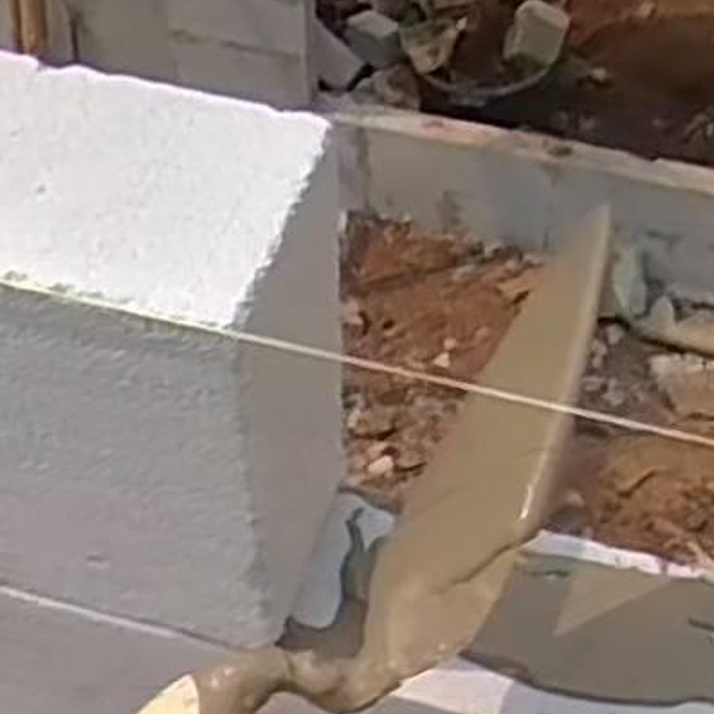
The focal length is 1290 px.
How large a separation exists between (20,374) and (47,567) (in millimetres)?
134

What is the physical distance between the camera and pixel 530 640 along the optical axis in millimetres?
536

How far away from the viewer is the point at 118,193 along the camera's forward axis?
42.1cm

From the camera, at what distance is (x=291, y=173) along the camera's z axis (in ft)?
1.39

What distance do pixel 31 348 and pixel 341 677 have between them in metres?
0.14

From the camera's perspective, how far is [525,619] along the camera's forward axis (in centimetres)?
53.8

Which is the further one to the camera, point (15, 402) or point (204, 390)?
point (15, 402)

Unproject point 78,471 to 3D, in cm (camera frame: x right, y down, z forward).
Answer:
(-10.1, 4.2, 47.0)

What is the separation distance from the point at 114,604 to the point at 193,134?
20.9 centimetres

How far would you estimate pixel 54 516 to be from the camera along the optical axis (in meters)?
0.51

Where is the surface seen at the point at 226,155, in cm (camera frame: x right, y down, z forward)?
(-4.2, -6.5, 43.0)

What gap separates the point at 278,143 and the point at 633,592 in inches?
9.93

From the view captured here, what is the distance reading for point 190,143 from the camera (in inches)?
17.15

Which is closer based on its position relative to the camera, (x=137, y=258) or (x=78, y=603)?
(x=137, y=258)

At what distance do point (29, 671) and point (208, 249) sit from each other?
32.9 cm

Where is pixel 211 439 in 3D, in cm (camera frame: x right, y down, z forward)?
(-4.8, 2.7, 42.5)

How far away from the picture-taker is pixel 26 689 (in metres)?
0.67

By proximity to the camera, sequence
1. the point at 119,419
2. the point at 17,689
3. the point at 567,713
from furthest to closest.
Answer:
1. the point at 17,689
2. the point at 567,713
3. the point at 119,419

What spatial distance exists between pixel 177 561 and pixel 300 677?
11.8 cm

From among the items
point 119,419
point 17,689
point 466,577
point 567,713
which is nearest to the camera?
point 466,577

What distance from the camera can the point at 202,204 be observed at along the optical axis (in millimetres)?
415

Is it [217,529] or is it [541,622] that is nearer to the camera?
[217,529]

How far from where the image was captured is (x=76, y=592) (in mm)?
541
